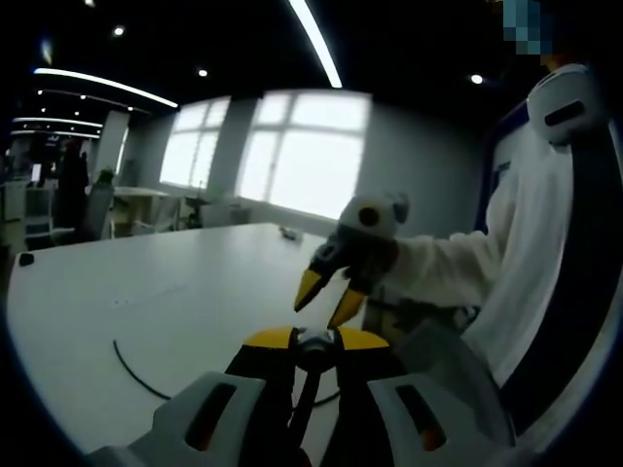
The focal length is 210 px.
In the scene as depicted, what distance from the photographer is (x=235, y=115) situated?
273.9cm

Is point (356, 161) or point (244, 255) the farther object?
point (356, 161)

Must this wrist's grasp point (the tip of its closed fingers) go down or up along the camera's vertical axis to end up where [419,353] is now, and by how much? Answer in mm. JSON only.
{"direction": "down", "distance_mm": 130}

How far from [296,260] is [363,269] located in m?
0.989

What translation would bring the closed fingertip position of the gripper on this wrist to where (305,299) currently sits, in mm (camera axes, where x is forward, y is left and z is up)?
(88, 13, -7)

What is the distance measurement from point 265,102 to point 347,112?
1.268m

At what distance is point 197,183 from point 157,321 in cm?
337.5

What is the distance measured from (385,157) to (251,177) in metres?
1.847

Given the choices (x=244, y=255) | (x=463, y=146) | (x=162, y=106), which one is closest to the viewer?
(x=244, y=255)

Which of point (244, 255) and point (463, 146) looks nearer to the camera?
point (244, 255)

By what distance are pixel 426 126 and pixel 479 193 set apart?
3.435 feet

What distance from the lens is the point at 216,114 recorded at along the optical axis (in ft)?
9.303

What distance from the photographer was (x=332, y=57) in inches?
56.99

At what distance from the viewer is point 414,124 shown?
2044 millimetres

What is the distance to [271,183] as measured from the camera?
2727mm

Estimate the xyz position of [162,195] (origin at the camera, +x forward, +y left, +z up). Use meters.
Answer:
(2.661, 2.496, 0.654)

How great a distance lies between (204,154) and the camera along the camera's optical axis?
2985mm

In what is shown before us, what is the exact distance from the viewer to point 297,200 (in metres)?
2.649

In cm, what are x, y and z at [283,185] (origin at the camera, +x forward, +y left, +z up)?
(267.5, 40.9, 66.1)

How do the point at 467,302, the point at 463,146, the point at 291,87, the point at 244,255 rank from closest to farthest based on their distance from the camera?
the point at 467,302
the point at 244,255
the point at 463,146
the point at 291,87

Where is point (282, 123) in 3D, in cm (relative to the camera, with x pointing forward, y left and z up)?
(256.1, 44.3, 156.4)

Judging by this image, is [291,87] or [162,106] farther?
[162,106]

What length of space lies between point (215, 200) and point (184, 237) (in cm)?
217.1

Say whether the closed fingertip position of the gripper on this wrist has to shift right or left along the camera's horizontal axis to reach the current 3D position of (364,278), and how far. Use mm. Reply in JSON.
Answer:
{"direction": "right", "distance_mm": 54}

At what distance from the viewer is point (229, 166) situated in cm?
286.5

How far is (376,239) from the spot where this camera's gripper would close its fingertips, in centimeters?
16.6

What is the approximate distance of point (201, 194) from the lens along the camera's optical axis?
3.069 metres
